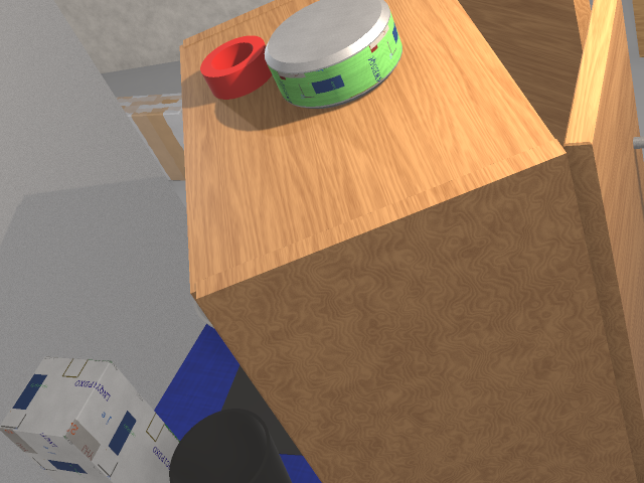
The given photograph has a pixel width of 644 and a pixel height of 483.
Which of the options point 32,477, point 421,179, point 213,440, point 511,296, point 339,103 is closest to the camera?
point 421,179

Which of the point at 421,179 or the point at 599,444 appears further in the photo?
the point at 599,444

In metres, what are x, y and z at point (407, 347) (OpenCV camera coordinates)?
(0.049, 0.062, 0.477)

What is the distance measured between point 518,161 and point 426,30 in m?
0.163

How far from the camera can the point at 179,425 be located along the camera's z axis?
2.783 ft

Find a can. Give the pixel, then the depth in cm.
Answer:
(333, 51), 49.1 cm

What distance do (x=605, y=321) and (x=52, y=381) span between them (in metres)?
0.421

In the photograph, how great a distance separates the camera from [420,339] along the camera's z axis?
1.557 ft

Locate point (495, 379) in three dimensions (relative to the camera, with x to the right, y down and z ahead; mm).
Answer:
(107, 86, 508)

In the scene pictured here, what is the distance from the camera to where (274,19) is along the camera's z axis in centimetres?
63.5

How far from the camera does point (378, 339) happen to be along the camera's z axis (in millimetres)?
469

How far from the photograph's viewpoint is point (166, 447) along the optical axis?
705mm

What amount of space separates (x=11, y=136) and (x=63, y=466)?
0.452 m

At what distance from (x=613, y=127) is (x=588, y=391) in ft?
0.572

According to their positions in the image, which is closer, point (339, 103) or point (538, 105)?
point (339, 103)

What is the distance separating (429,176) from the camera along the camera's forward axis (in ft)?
1.417

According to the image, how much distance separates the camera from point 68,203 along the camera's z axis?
1.030m

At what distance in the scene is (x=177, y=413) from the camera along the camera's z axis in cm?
86.1
